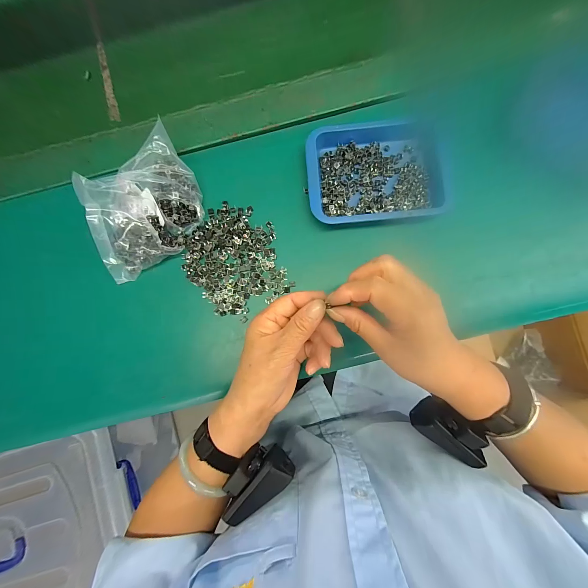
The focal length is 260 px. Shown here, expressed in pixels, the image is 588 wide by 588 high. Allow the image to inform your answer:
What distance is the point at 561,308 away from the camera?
29.5 cm

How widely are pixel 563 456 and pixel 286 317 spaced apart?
264 millimetres

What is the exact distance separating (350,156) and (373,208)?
0.072 metres

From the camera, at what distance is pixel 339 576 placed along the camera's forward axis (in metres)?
0.161

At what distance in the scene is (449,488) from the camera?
0.712 ft

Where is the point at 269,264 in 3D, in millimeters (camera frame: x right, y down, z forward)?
(-29, -35, 307)

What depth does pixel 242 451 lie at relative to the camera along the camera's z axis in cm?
24.2

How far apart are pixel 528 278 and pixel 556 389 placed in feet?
2.948

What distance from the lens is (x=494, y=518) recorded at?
19.5 cm

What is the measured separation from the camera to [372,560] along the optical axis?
166 mm

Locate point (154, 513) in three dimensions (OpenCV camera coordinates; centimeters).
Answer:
(-12.9, 20.3, 24.4)

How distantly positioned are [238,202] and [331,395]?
0.304 m

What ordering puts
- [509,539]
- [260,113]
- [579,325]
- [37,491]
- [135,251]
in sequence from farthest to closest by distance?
[579,325]
[37,491]
[260,113]
[135,251]
[509,539]

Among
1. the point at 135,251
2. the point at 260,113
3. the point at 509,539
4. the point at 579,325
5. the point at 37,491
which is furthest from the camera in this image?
the point at 579,325

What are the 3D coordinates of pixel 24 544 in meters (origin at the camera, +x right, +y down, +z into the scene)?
(-0.649, 0.602, 0.633)

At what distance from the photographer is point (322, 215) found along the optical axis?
0.292 meters

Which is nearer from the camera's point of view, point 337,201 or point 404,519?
point 404,519

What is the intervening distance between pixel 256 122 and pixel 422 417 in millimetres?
384

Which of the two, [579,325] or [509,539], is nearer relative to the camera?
[509,539]

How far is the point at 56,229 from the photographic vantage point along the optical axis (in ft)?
1.796

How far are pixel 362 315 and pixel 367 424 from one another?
0.176 metres

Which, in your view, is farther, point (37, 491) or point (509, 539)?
point (37, 491)

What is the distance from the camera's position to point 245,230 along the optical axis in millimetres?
311
